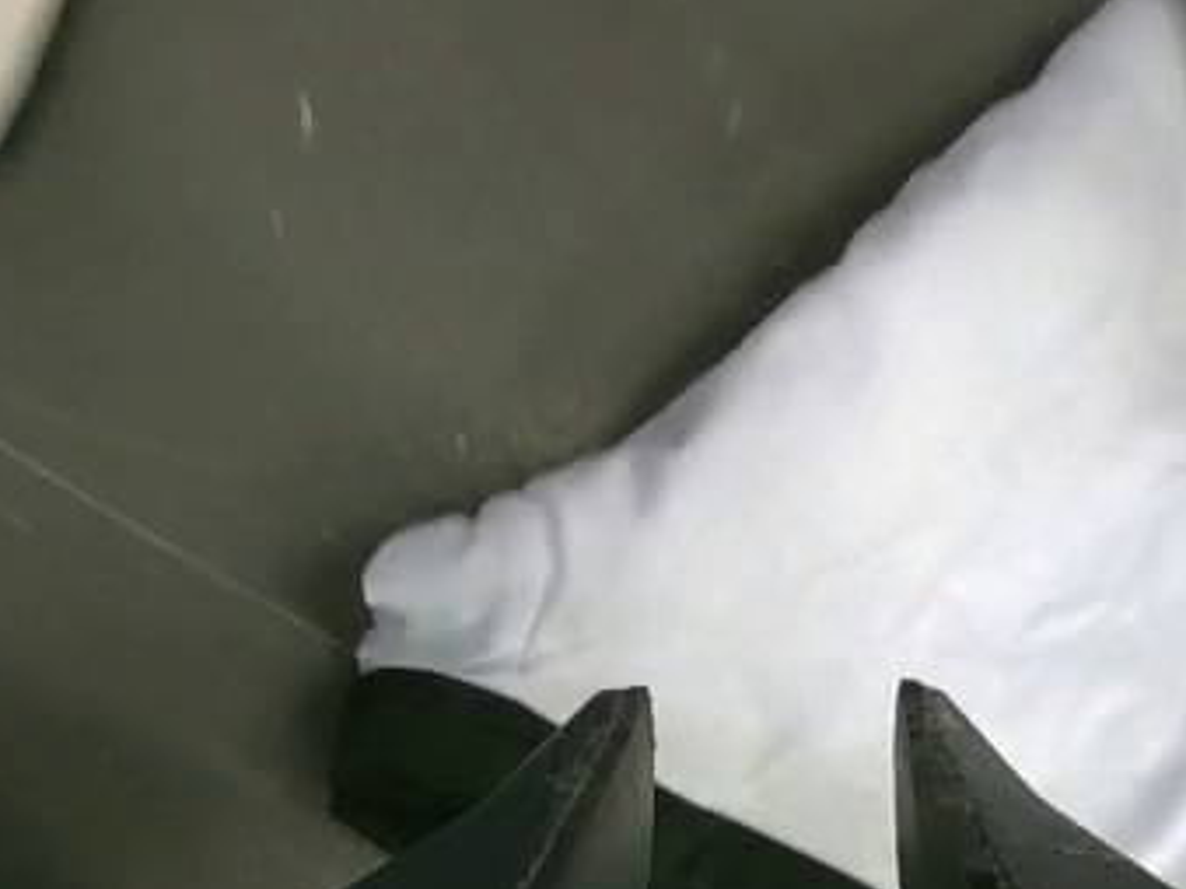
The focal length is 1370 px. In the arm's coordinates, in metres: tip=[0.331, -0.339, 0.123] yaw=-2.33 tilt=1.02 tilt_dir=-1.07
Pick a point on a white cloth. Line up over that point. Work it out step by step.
White cloth: pixel (1058, 460)
Going straight down, the gripper lands at: (516, 699)
Offset right in the picture ~ 0.107 m
Offset up in the picture ~ 0.046 m
Picture right, in the arm's axes = (cos(yaw), sin(yaw)) = (cos(-2.33), sin(-2.33)) = (-0.688, -0.725)
Picture up, in the arm's axes = (-sin(yaw), cos(yaw)) = (0.725, -0.688)
Move = offset right * picture right + offset up * picture up = 0.107 * (-0.688, -0.725) + 0.046 * (0.725, -0.688) = (-0.040, -0.109) m
Target = tip + move = (0.331, -0.339) + (-0.040, -0.109) = (0.291, -0.448) m
Length of the move = sqrt((-0.040)**2 + (-0.109)**2) = 0.116 m
Lined up before the move (within 0.02 m)? 0.116 >= 0.02, so no
